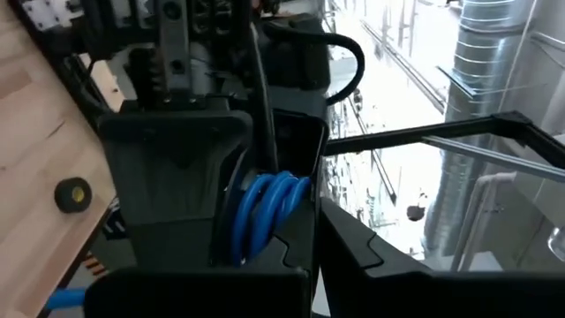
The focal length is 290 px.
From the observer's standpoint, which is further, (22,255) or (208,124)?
(22,255)

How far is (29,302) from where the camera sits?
0.499 meters

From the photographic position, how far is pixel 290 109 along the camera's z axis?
16.9 cm

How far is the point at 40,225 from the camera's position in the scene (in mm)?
536

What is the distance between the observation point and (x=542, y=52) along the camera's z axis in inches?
84.00

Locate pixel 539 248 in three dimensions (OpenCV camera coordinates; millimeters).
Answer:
(2238, 764, 2476)

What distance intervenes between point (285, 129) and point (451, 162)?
10.691 ft

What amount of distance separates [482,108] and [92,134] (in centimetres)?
291.4

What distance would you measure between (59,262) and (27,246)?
0.245ft

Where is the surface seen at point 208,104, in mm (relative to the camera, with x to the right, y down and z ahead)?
(-31, -24, 119)

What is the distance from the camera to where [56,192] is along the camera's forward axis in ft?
1.880

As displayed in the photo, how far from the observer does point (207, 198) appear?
117 mm

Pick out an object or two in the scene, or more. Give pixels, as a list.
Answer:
- wound blue cord [269,199]

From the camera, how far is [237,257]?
10.1 cm

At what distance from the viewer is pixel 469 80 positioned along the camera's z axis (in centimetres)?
245.7

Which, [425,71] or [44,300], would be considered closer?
[44,300]

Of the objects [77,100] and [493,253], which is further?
[493,253]

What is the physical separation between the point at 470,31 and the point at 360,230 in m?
2.903
